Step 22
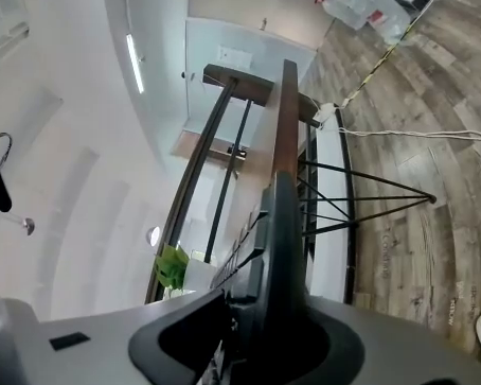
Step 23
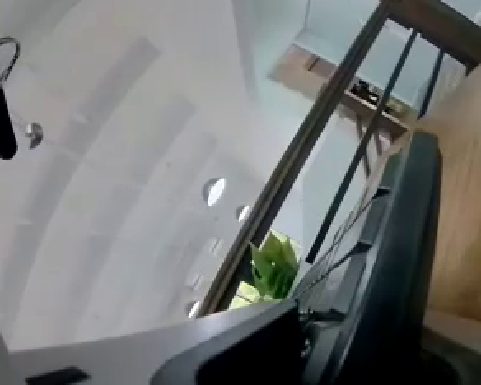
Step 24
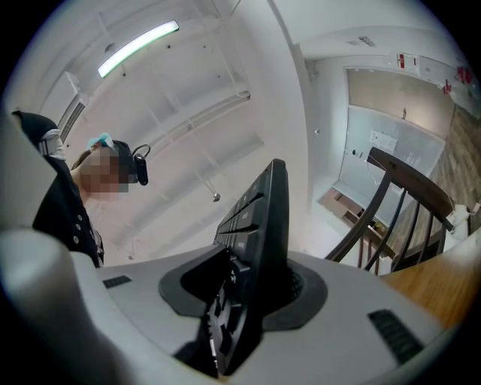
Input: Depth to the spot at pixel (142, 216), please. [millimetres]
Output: 2535
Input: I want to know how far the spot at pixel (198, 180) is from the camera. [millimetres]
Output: 2754
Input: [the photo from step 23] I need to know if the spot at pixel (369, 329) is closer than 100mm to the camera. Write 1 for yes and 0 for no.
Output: 1
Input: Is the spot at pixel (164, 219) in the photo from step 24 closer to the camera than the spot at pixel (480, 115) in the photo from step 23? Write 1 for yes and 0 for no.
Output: 0
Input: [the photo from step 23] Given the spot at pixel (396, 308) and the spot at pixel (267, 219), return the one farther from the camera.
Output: spot at pixel (267, 219)
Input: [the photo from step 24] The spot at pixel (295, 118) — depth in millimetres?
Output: 1512
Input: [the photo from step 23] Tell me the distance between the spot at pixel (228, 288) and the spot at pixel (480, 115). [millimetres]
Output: 774
